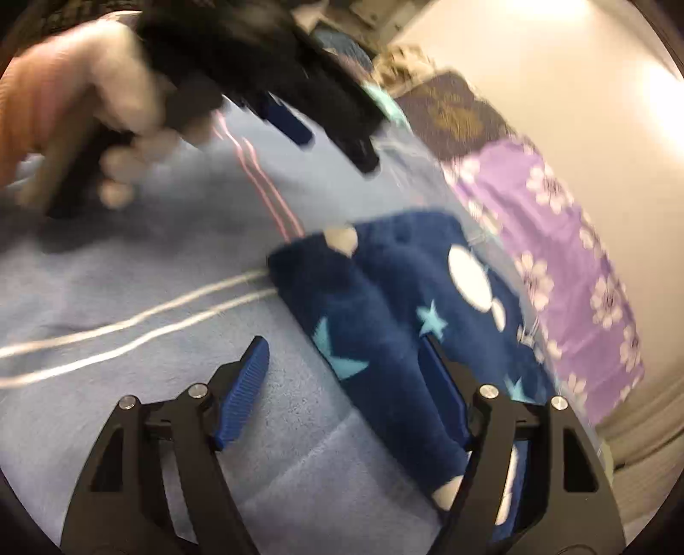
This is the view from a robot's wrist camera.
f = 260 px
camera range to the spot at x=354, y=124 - 5 in.
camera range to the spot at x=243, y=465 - 4 in.
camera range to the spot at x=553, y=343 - 32 in.
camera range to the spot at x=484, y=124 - 40 in.
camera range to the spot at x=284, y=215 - 9 in.
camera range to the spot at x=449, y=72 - 42 in.
